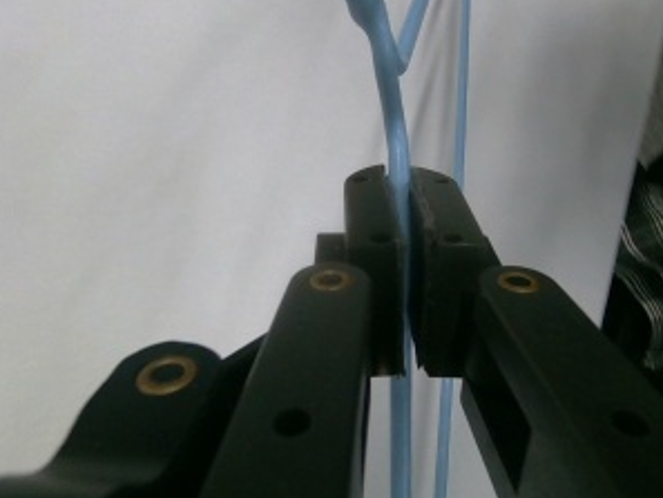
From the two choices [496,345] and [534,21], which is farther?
[534,21]

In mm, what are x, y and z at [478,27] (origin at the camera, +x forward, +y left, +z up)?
(271, -85, 126)

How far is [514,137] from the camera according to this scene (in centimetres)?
25.9

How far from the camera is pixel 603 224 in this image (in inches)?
10.03

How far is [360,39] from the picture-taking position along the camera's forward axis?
0.844 ft

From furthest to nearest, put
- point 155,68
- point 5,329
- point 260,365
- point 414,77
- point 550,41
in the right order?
point 550,41, point 414,77, point 155,68, point 5,329, point 260,365

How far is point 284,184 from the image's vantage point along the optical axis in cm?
23.2

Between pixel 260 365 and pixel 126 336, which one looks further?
pixel 126 336

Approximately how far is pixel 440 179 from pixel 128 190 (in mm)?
158

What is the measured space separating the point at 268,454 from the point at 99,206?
0.641ft

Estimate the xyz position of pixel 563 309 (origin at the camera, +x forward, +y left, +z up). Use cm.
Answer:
(7.1, -3.5, -0.9)

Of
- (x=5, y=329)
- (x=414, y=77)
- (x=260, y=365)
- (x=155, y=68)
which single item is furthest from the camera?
(x=414, y=77)

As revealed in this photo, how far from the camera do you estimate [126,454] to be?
53 mm

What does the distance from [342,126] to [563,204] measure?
0.414 feet

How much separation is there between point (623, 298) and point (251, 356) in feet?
1.12

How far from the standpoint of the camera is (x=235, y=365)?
0.236 ft

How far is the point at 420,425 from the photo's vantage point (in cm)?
21.5

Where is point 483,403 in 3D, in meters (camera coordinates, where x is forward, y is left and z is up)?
(0.081, -0.026, -0.026)

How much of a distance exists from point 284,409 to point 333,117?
20.7cm

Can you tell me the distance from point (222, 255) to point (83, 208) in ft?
0.20

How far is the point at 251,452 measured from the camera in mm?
50

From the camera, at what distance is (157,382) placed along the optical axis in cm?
6.5

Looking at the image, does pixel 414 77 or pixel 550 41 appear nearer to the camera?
pixel 414 77
